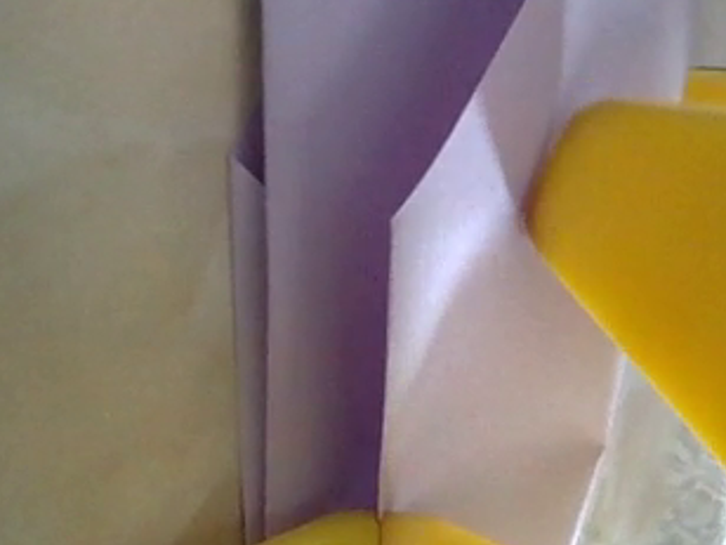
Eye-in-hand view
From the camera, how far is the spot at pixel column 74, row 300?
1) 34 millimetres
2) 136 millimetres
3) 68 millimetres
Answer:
3) 68 millimetres
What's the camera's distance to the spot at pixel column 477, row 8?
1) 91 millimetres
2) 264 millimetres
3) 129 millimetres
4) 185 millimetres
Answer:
1) 91 millimetres
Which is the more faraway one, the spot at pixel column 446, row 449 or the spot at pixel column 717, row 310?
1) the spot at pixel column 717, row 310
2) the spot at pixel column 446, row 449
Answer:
2) the spot at pixel column 446, row 449
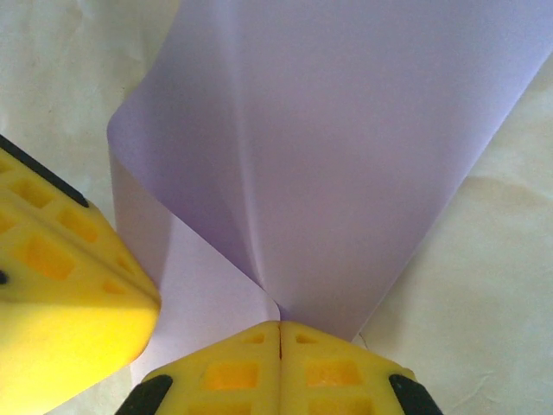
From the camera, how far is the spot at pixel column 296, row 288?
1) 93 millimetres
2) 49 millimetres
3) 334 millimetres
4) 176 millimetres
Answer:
1) 93 millimetres
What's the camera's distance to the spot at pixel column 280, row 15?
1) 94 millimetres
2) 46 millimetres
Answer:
1) 94 millimetres
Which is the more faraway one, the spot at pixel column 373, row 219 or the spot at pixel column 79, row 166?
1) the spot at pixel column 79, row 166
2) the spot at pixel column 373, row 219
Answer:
1) the spot at pixel column 79, row 166
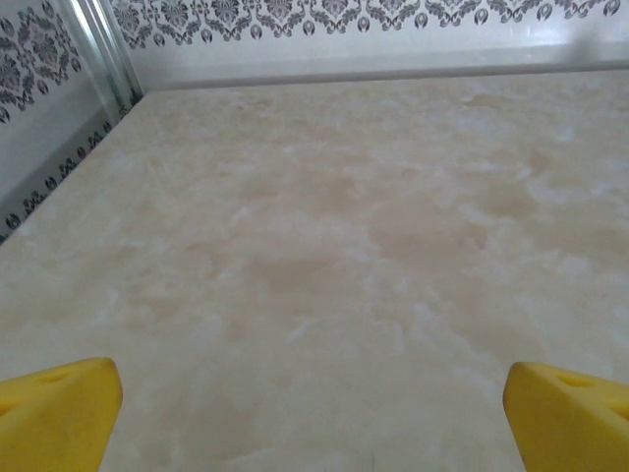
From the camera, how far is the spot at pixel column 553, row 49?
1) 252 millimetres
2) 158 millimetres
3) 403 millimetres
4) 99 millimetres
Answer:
3) 403 millimetres
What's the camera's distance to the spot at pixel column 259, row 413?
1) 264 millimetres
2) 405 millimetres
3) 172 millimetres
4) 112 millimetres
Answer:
3) 172 millimetres
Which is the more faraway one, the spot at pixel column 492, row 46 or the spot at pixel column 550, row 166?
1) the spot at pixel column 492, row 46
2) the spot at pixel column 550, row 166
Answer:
1) the spot at pixel column 492, row 46
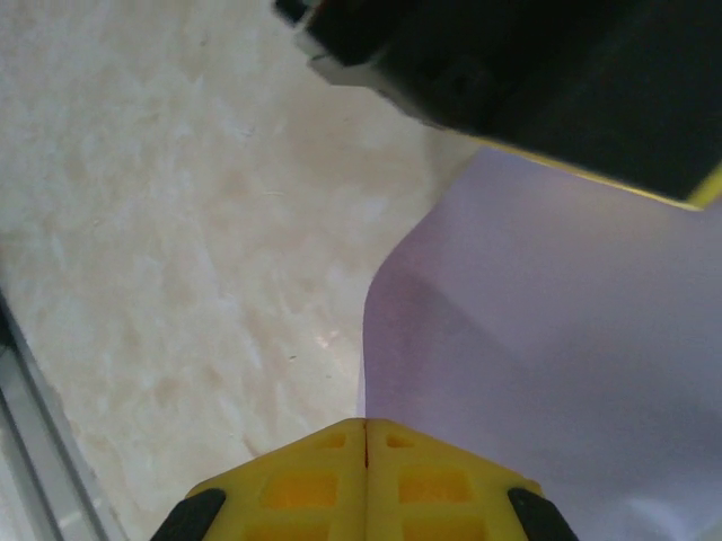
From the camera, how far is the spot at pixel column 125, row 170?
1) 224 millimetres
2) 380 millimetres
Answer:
1) 224 millimetres
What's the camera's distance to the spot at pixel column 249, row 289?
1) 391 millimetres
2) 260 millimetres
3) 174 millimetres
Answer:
3) 174 millimetres
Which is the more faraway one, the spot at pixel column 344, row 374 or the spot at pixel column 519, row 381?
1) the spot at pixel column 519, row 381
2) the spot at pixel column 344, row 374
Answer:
2) the spot at pixel column 344, row 374
